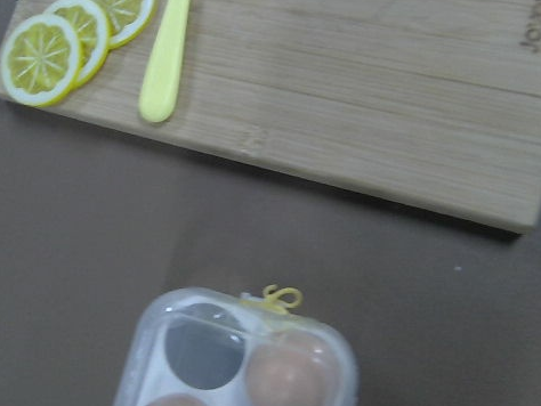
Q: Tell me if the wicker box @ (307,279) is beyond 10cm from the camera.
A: I don't see a wicker box.
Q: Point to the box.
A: (228,394)
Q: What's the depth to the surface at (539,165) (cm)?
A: Around 26.3cm.
